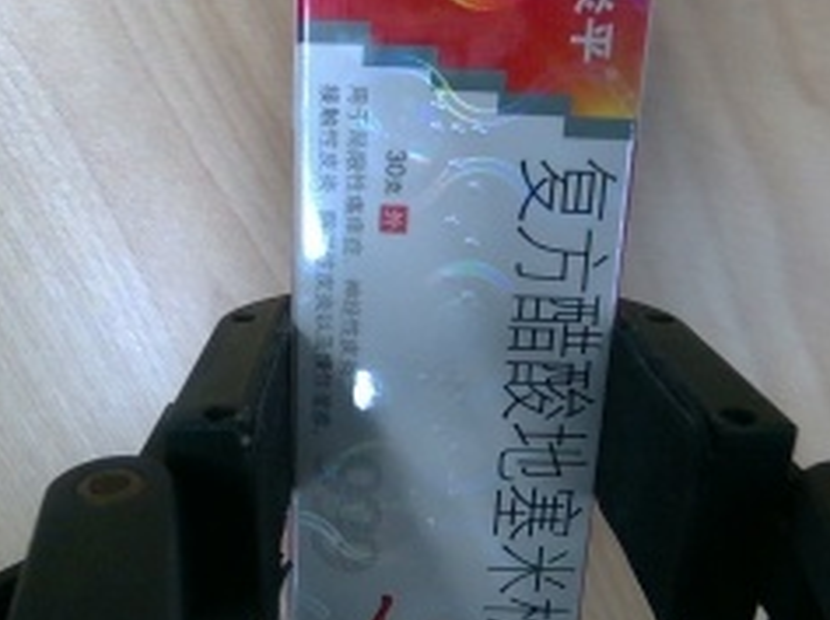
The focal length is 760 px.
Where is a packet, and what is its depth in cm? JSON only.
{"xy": [474, 5], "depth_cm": 7.2}
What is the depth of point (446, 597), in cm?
8.8
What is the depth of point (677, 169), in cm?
15.7
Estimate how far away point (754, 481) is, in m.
0.068
